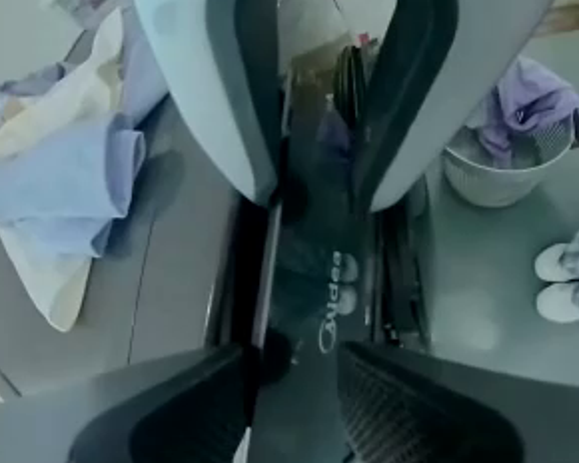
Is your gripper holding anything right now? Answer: No, the gripper's fingers are open and there is nothing held between them.
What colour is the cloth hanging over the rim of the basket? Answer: The cloth over the basket's rim is purple.
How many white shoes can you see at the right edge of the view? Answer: There are two white shoes at the right edge.
Is it the case that the spot near (324,278) is closer to the camera than the spot at (522,98)? Answer: Yes.
